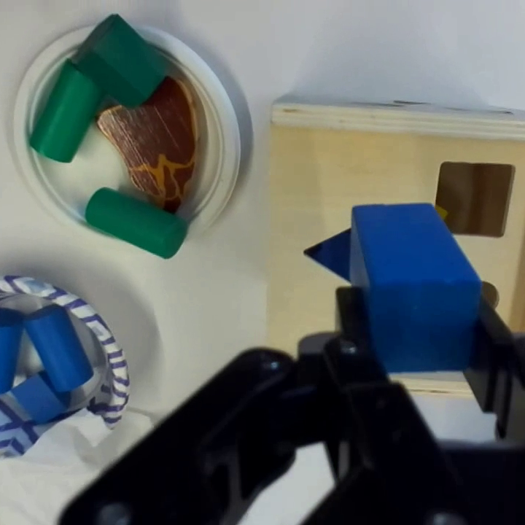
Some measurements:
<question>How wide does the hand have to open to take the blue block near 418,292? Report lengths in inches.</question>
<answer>about 1.3 in</answer>
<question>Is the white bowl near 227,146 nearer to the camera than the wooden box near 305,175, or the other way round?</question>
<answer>the wooden box</answer>
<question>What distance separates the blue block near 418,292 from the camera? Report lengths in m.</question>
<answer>about 0.143 m</answer>
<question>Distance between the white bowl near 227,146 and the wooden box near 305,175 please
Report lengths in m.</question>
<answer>about 0.132 m</answer>
